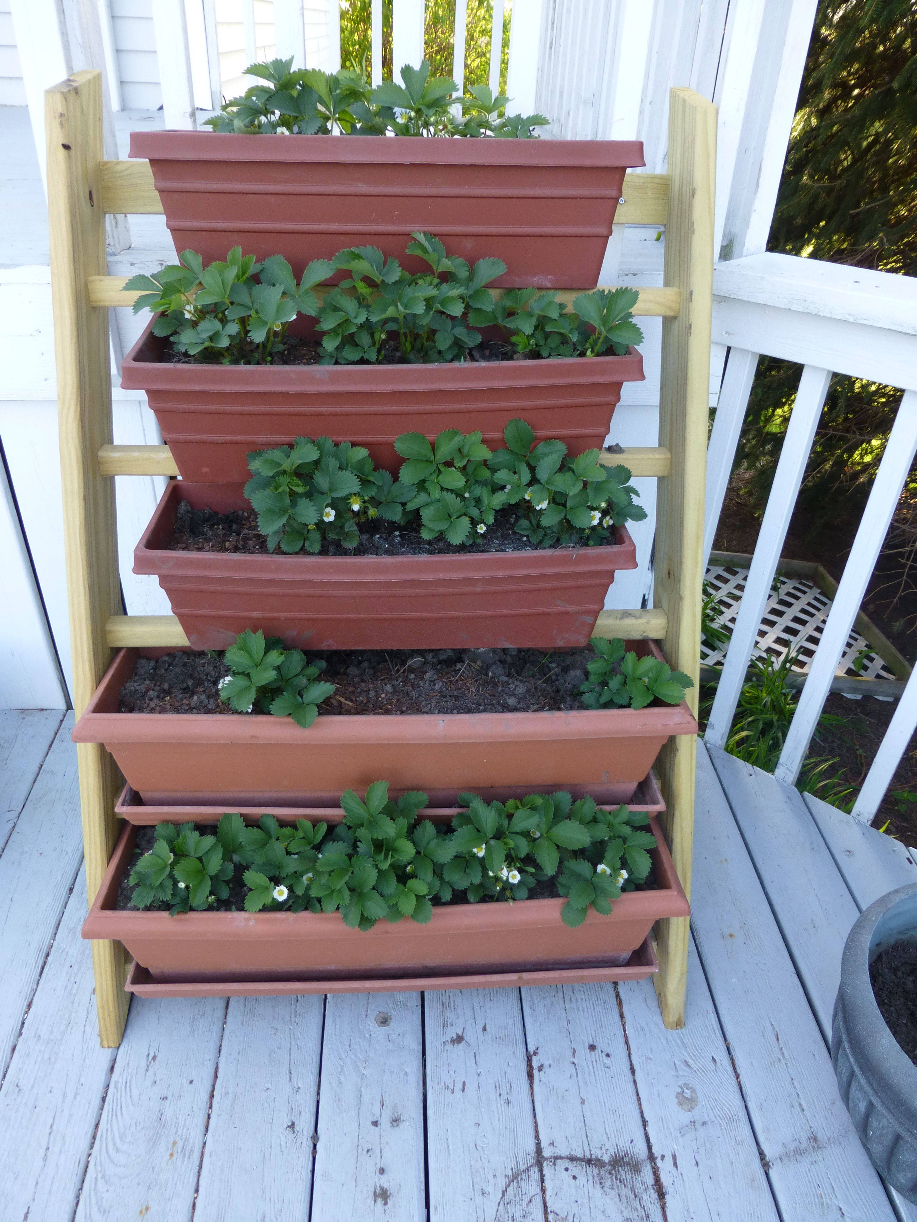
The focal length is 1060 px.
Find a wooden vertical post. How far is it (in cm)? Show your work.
Pixel: (82, 474)
Edges: (67, 78), (111, 1046)
Size in the image = √((111 - 67)² + (1046 - 78)²) = 969 px
Real size ≈ 126.0 cm
Distance = focal length × real size / size in the image = 1060 × 126.0 / 969 = 137.8 cm
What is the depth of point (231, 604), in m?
1.353
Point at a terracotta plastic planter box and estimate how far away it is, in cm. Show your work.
Pixel: (371, 748)
Edges: (77, 738), (693, 733)
Size in the image = √((693 - 77)² + (738 - 733)²) = 616 px
Real size ≈ 81.9 cm
Distance = focal length × real size / size in the image = 1060 × 81.9 / 616 = 140.9 cm
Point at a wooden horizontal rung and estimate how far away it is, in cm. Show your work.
Pixel: (647, 296)
Edges: (89, 286), (676, 301)
Size in the image = √((676 - 89)² + (301 - 286)²) = 587 px
Real size ≈ 75.2 cm
Distance = focal length × real size / size in the image = 1060 × 75.2 / 587 = 135.8 cm
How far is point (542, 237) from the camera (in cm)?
128.1
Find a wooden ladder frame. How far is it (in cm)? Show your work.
Pixel: (104, 460)
Edges: (60, 438), (698, 489)
Size in the image = √((698 - 60)² + (489 - 438)²) = 640 px
Real size ≈ 85.0 cm
Distance = focal length × real size / size in the image = 1060 × 85.0 / 640 = 140.8 cm
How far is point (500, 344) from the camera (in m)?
1.386
